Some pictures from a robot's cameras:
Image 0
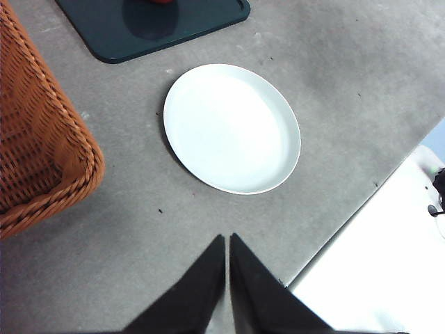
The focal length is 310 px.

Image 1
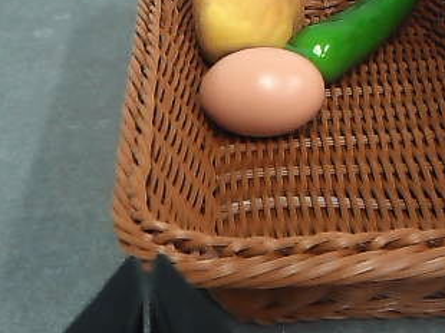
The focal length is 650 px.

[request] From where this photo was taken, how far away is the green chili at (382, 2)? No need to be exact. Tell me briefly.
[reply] Around 14 inches.
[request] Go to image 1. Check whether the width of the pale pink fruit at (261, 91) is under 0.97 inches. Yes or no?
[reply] No.
